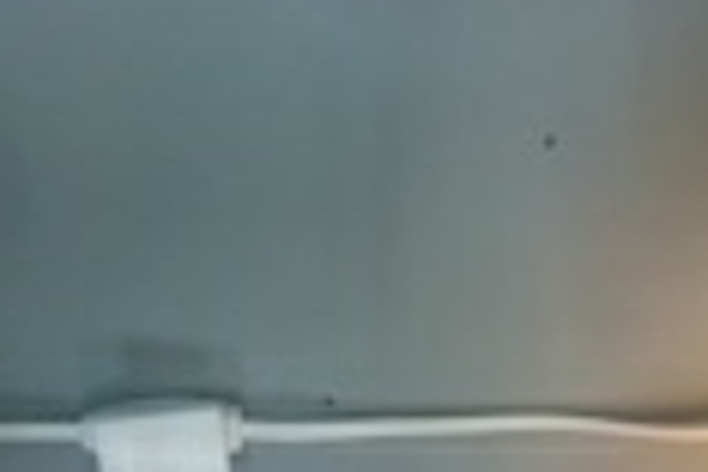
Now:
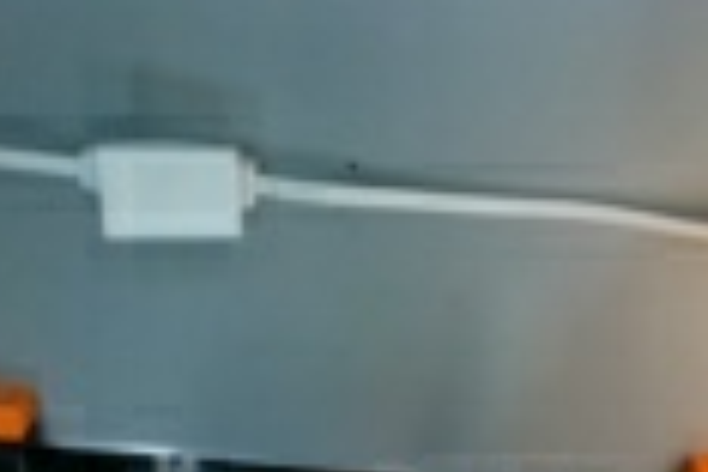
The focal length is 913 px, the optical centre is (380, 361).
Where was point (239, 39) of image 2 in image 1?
[216, 308]
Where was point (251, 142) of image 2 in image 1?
[236, 391]
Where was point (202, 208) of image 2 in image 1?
[192, 461]
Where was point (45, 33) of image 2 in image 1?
[45, 321]
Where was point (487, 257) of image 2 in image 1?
[463, 470]
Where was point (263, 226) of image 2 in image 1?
[252, 462]
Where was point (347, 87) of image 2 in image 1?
[317, 338]
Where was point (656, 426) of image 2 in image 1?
out of view
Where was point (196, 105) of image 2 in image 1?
[182, 366]
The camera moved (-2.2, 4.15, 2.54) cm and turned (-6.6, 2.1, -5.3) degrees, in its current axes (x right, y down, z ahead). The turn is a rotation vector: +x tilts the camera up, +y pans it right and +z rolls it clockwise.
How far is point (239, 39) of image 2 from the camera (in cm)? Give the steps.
Match in image 1: (216, 308)
Lens distortion: small
Without the rotation = (216, 308) rotated by (6.6, -2.1, 5.3) degrees = (189, 184)
Disparity in y = 184 - 39 = 145 px
Pixels from centre = 184 - 361 = -177 px
Depth = (focal length × move down - pixels from centre × move ahead) / disparity = (913 × 4.15 - (-177) × 2.54) / 145 = (3788.95 - (-449.58)) / 145 = 4238.53 / 145 = 29.2 cm
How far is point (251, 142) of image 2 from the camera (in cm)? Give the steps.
Match in image 1: (236, 391)
Lens distortion: small
Without the rotation = (236, 391) rotated by (6.6, -2.1, 5.3) degrees = (204, 270)
Disparity in y = 270 - 142 = 128 px
Pixels from centre = 270 - 361 = -91 px
Depth = (focal length × move down - pixels from centre × move ahead) / disparity = (913 × 4.15 - (-91) × 2.54) / 128 = (3788.95 - (-231.14)) / 128 = 4020.09 / 128 = 31.4 cm
